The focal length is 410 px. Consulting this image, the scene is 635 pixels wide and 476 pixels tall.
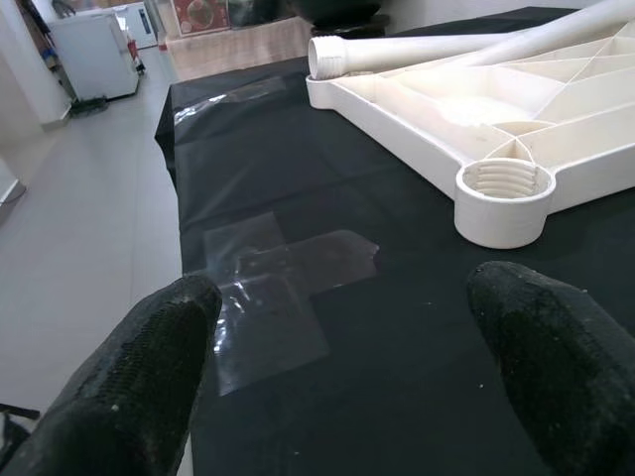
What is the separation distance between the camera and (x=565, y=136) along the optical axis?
11.43 inches

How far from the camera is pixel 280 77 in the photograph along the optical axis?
713 mm

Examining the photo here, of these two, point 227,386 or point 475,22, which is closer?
point 227,386

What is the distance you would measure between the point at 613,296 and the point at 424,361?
111mm

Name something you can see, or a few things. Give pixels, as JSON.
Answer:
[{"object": "socket", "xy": [503, 193]}]

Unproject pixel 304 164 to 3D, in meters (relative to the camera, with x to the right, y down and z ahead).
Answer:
(-0.016, -0.076, 0.412)

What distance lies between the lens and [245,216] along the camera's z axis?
0.344 m

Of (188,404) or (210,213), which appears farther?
(210,213)

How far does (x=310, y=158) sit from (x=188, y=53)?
1298mm

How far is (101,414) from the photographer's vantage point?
2.28 inches

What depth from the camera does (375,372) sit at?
0.201 meters

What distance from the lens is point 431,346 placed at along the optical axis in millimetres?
209

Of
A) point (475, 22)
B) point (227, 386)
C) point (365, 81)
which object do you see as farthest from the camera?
point (475, 22)

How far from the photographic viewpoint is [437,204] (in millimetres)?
312

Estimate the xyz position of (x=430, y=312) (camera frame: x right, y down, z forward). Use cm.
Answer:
(6.1, 4.1, 22.7)

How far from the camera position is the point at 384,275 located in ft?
0.846

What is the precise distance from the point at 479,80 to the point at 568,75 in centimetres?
8.7

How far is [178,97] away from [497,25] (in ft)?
2.038
